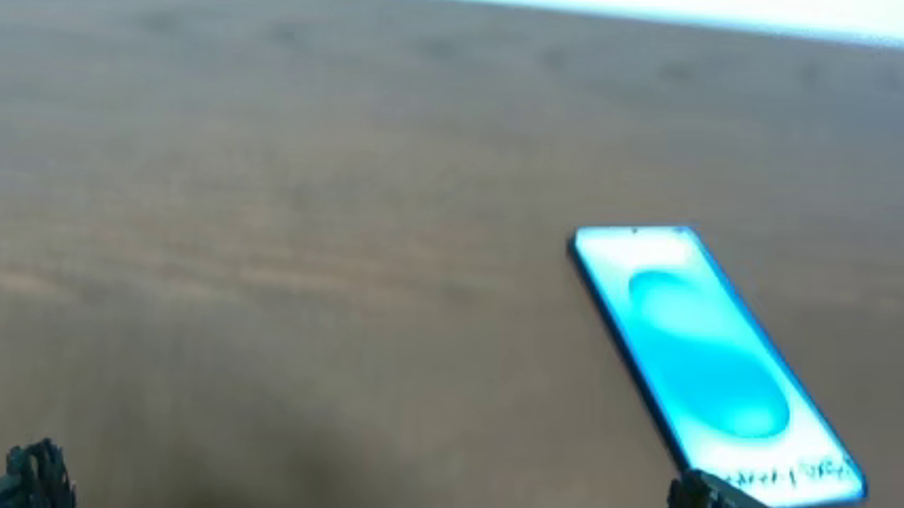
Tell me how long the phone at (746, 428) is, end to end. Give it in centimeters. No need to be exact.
16
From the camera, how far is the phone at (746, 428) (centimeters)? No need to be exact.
29
